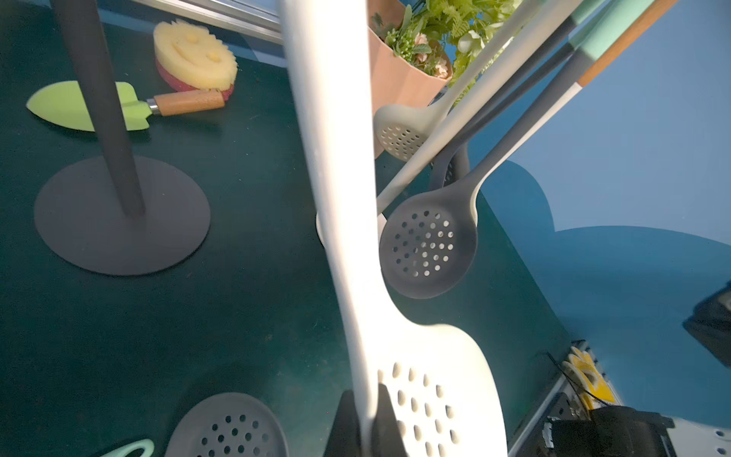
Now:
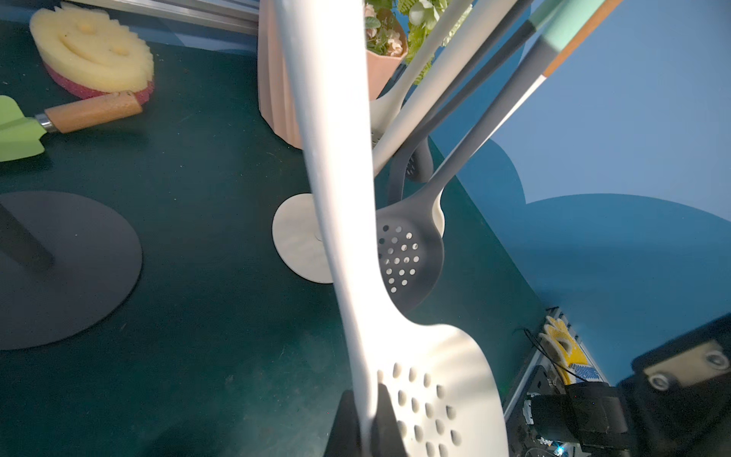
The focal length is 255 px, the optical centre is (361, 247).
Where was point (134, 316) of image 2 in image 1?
[198, 267]
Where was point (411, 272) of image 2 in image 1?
[444, 259]
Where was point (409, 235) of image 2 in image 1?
[446, 223]
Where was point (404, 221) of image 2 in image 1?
[442, 208]
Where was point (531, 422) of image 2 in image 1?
[551, 445]
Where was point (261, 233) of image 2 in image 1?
[306, 218]
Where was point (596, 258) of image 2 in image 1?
[627, 290]
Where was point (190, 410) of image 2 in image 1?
[234, 356]
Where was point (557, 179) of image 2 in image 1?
[587, 208]
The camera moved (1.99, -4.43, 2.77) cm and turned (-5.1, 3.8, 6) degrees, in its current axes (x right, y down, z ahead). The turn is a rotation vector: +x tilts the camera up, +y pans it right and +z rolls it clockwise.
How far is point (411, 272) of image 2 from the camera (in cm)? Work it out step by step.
Match in image 1: (444, 259)
Lens distortion: small
With the camera's turn undone = (444, 259) rotated by (5.1, -3.8, -6) degrees = (425, 229)
Parallax in y = 229 - 272 = -43 px
Pixels from centre = 229 - 247 = -18 px
Depth = (focal length * move down - pixels from centre * move ahead) / parallax = (255 * (-4.43) - (-18) * 2.77) / (-43) = (-1129.65 - (-49.86)) / (-43) = -1079.79 / (-43) = 25.1 cm
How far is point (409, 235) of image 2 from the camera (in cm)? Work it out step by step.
Match in image 1: (446, 223)
Lens distortion: small
With the camera's turn undone = (446, 223) rotated by (5.1, -3.8, -6) degrees = (425, 193)
Parallax in y = 193 - 235 = -42 px
Pixels from centre = 193 - 247 = -54 px
Depth = (focal length * move down - pixels from centre * move ahead) / parallax = (255 * (-4.43) - (-54) * 2.77) / (-42) = (-1129.65 - (-149.58)) / (-42) = -980.07 / (-42) = 23.3 cm
